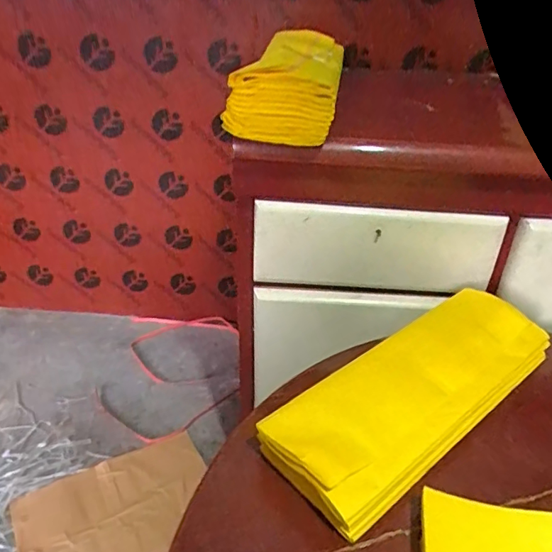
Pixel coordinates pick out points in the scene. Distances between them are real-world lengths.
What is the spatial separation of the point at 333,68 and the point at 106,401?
2.993 feet

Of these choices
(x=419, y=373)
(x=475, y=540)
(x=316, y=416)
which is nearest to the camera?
(x=475, y=540)

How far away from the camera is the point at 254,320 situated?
29.49 inches

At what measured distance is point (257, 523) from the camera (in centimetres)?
41.7

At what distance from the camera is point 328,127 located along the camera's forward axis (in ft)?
1.858

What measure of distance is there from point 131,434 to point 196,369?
232 millimetres

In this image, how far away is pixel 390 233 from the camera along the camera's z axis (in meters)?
0.656

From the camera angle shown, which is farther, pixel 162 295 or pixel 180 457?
pixel 162 295

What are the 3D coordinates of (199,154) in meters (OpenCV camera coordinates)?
(-0.177, -0.283, 1.138)

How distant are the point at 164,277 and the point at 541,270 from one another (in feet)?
3.174

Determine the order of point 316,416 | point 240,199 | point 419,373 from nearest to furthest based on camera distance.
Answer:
1. point 316,416
2. point 419,373
3. point 240,199

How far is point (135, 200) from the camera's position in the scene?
3.959 feet

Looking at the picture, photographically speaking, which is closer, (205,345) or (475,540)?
(475,540)

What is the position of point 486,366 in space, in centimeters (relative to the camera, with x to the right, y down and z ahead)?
(22.6, 9.7, 52.6)

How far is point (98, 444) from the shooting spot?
3.478ft

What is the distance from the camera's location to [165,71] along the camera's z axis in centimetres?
101.3

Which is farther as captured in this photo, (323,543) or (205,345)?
(205,345)

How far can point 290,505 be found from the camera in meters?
0.430

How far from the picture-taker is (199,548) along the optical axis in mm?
397

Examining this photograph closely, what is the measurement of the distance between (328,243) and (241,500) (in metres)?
0.352

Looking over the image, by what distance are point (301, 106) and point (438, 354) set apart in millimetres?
312

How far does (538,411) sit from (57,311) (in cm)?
129.7

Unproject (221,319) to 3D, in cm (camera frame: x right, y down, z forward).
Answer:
(-15.9, 12.6, 141.8)
